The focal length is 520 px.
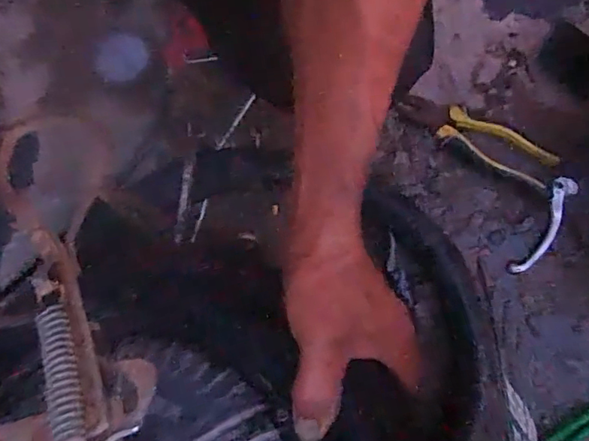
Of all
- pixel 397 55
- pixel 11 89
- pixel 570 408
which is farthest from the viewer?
pixel 11 89

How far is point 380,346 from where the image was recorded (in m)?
0.317

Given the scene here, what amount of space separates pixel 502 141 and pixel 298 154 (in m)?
0.294

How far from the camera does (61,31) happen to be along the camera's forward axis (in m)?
0.607

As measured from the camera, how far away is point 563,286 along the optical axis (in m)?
0.521

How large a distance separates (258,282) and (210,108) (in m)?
0.198

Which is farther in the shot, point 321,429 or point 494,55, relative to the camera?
point 494,55

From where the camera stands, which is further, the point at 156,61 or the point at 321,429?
the point at 156,61

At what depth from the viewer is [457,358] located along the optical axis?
0.514 metres

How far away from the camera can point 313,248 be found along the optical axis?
31.9 centimetres

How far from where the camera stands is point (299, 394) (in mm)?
302

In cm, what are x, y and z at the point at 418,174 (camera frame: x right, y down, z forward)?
(13.4, -5.0, 54.8)

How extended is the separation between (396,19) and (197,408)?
259 millimetres

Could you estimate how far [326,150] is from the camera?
1.017 ft

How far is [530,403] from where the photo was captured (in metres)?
0.501

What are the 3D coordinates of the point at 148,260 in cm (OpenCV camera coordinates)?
(-14.3, 3.8, 53.9)

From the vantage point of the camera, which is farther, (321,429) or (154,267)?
(154,267)

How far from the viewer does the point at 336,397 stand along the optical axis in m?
0.297

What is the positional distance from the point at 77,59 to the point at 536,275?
21.70 inches

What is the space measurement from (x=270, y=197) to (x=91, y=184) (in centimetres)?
18.2

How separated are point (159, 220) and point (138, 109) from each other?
12.6cm

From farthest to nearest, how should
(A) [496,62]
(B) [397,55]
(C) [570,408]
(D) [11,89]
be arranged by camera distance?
(D) [11,89], (A) [496,62], (C) [570,408], (B) [397,55]

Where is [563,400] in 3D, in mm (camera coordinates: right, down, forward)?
(263, 176, 498)
